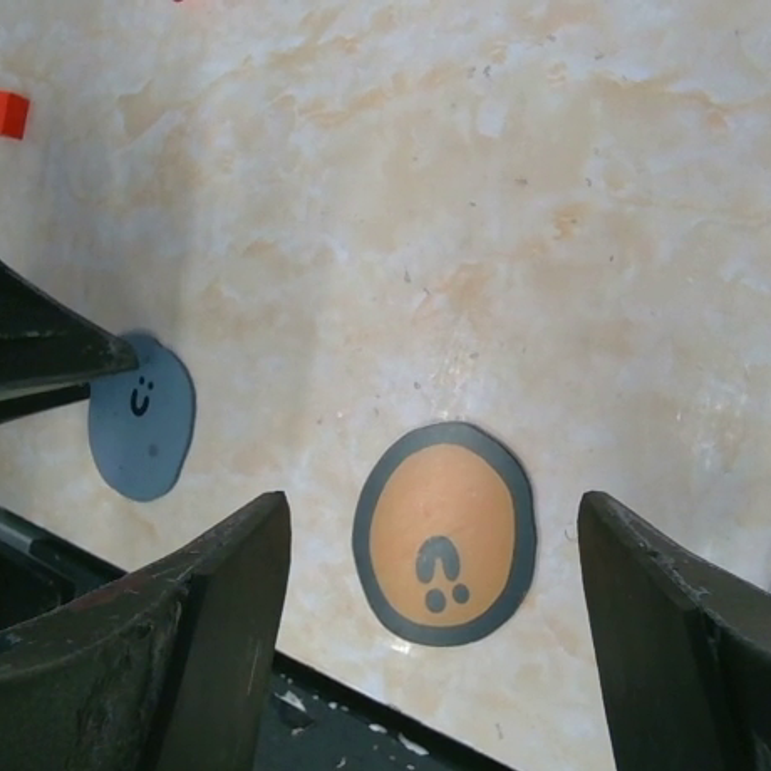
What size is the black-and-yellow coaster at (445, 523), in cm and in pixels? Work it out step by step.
Physical size: about 8.9 cm
Edge pixels: (444, 423), (444, 646)
Apparent size = 646 - 423 = 223 px
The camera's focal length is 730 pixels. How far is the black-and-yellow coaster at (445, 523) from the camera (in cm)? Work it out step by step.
Depth = focal length * physical size / apparent size = 730 * 8.9 / 223 = 29.1 cm
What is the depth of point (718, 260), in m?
0.246
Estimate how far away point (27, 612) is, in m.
0.410
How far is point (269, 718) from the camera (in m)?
0.332
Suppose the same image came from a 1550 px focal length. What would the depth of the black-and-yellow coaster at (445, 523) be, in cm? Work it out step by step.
Depth = focal length * physical size / apparent size = 1550 * 8.9 / 223 = 61.9 cm
